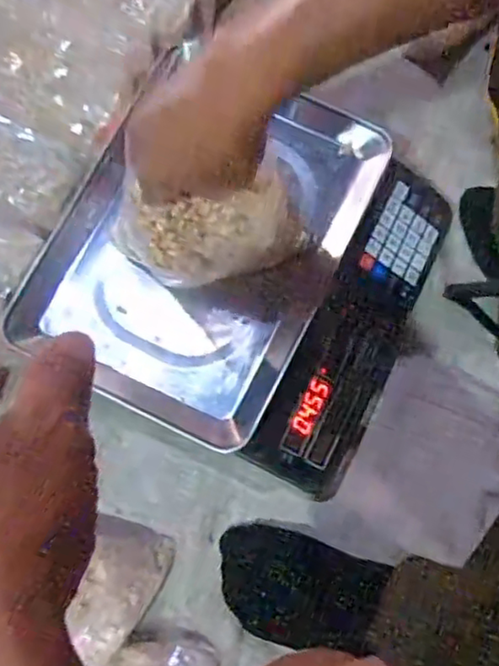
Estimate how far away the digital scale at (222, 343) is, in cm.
59.9
